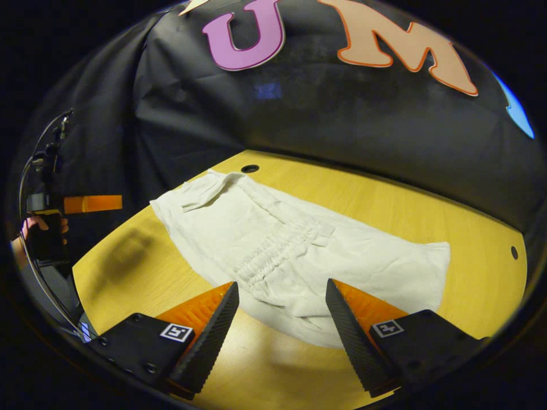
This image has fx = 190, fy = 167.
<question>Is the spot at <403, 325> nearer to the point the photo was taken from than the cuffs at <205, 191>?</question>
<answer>Yes.</answer>
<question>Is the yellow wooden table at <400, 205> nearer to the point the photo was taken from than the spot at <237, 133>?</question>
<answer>Yes.</answer>
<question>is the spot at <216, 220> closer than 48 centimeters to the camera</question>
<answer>Yes.</answer>
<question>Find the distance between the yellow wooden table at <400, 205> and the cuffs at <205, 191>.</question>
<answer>Approx. 0.473 meters.</answer>
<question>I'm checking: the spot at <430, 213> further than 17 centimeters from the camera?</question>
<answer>Yes.</answer>
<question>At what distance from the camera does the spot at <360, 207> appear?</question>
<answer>Approx. 0.368 meters.</answer>
